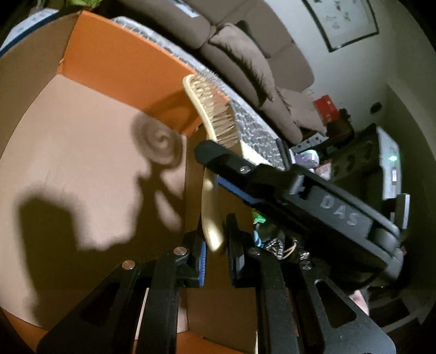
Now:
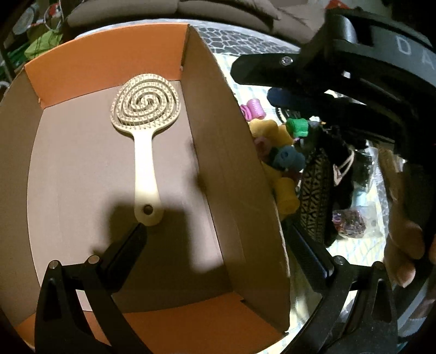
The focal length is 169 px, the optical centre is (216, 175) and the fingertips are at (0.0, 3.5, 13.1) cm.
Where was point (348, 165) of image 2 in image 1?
[290, 252]
